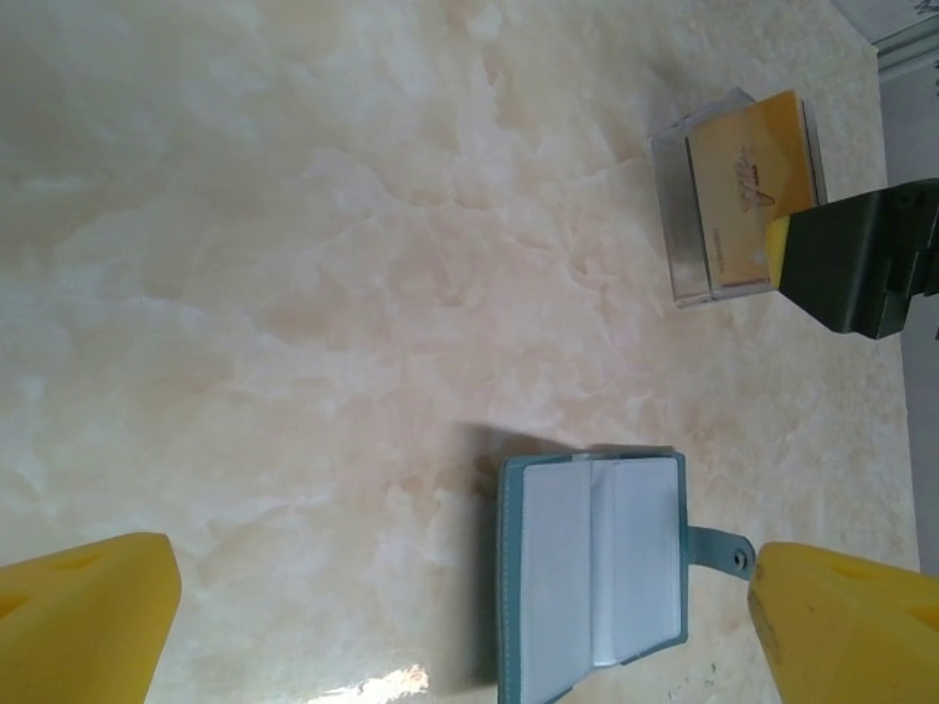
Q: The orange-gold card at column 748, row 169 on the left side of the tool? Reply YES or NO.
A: NO
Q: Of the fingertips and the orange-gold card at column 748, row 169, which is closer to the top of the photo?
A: the orange-gold card at column 748, row 169
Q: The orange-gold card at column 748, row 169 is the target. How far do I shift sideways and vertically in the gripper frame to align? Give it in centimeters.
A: 14.9 centimeters right / 2.9 centimeters up
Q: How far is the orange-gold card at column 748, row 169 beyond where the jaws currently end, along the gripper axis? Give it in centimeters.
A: 24.5 centimeters
